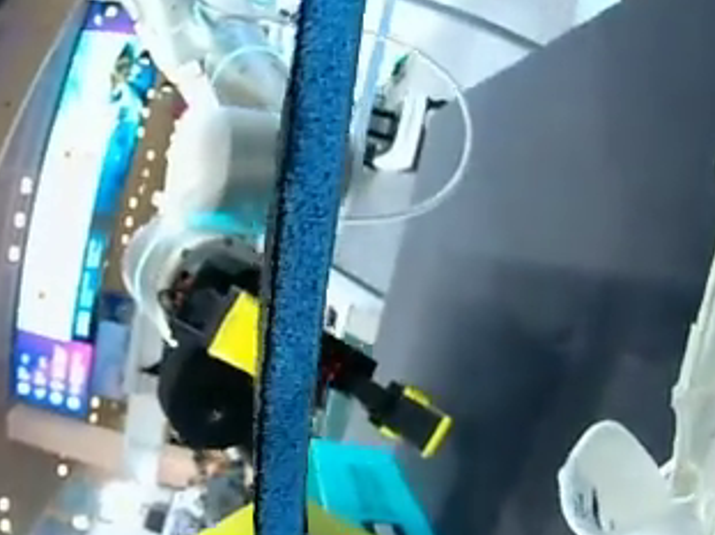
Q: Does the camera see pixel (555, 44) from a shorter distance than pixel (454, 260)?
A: yes
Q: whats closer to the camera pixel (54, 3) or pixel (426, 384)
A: pixel (426, 384)
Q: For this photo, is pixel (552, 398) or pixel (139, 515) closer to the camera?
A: pixel (552, 398)
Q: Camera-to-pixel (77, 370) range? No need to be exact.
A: around 594 cm
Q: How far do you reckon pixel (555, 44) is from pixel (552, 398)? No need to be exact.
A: around 43 cm
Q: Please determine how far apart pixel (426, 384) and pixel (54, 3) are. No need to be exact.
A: around 597 cm
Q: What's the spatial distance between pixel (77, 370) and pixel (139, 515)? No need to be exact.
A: around 225 cm
